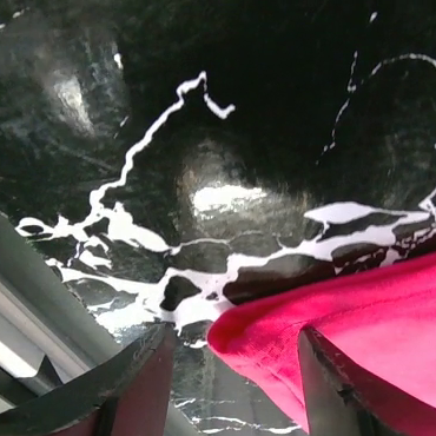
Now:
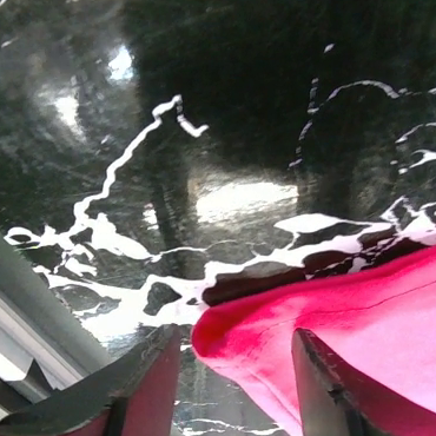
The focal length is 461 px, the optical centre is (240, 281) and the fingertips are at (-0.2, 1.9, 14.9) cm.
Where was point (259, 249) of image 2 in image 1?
[286, 240]
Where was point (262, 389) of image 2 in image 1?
[282, 389]
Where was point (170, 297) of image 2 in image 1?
[189, 291]
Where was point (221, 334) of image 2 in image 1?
[241, 331]
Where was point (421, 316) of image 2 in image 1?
out of view
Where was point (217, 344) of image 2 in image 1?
[237, 341]
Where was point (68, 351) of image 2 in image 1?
[82, 347]
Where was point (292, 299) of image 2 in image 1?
[319, 295]
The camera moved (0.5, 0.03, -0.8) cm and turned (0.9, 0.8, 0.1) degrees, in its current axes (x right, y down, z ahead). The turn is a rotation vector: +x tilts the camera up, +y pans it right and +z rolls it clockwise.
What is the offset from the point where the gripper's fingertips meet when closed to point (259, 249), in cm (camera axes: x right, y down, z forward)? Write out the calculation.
Same point in image 1: (286, 240)
Lens distortion: small
Without the rotation = (286, 240) rotated by (-0.9, -0.8, -0.1) degrees = (279, 247)
Disparity in x = 279 - 259 = 20 px
Pixels from centre = 279 - 240 = 39 px
Depth = (focal length * move right - pixels from centre * move ahead) / disparity = (461 * 0.5 - 39 * (-0.8)) / 20 = (230.5 - (-31.2)) / 20 = 261.7 / 20 = 13.1 cm
Right of the camera = (x - centre x) * depth / focal length = (259 - 240) * 13.1 / 461 = 0.5 cm
Down from the camera = (y - centre y) * depth / focal length = (249 - 281) * 13.1 / 461 = -0.9 cm
Offset = (right, down, depth) - fingertips = (0.5, -0.9, 13.1) - (-0.2, 1.9, 14.9) = (0.7, -2.8, -1.8) cm
Between the fingers? no
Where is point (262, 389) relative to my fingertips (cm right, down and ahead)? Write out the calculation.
Same point in image 1: (282, 389)
Lens distortion: small
Without the rotation = (282, 389) rotated by (-0.9, -0.8, -0.1) degrees = (276, 396)
Disparity in x = 276 - 262 = 14 px
Pixels from centre = 276 - 240 = 36 px
Depth = (focal length * move right - pixels from centre * move ahead) / disparity = (461 * 0.5 - 36 * (-0.8)) / 14 = (230.5 - (-28.8)) / 14 = 259.3 / 14 = 18.5 cm
Right of the camera = (x - centre x) * depth / focal length = (262 - 240) * 18.5 / 461 = 0.9 cm
Down from the camera = (y - centre y) * depth / focal length = (389 - 281) * 18.5 / 461 = 4.3 cm
Offset = (right, down, depth) - fingertips = (0.9, 4.3, 18.5) - (-0.2, 1.9, 14.9) = (1.1, 2.4, 3.6) cm
Between the fingers? no
